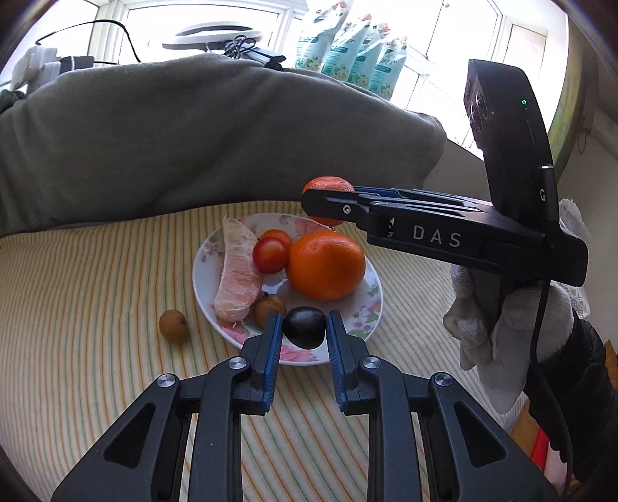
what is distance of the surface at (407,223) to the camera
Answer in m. 0.089
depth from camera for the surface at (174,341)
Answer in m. 0.158
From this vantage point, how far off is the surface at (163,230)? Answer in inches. 9.4
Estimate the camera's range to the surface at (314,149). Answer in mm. 295
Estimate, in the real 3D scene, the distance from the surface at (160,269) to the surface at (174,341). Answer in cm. 8.5
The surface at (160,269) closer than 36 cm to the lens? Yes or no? Yes
